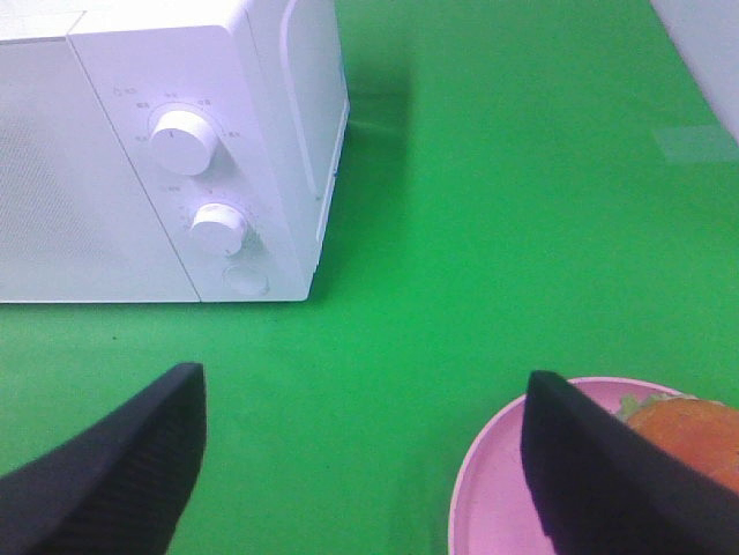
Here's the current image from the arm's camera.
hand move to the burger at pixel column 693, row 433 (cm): 15.4 to the right, 10.3 down, 12.2 forward
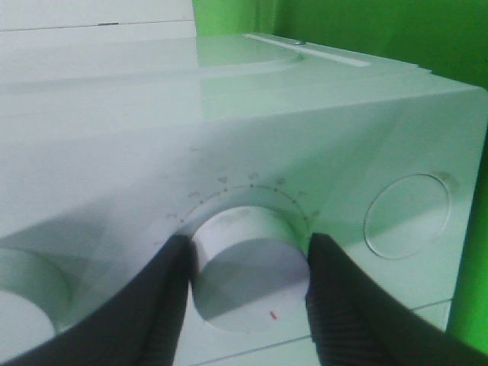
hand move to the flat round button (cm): 5.6 to the right, 0.9 up, 1.5 forward
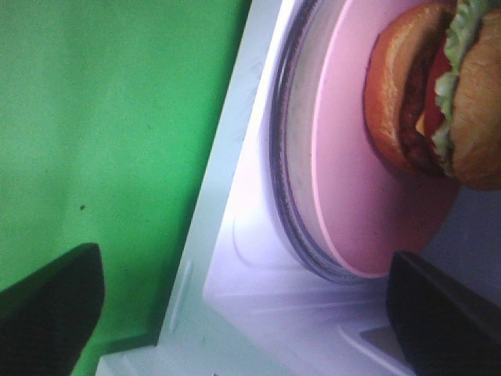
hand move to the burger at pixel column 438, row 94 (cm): 9.7 to the right, 3.8 up, 9.9 forward
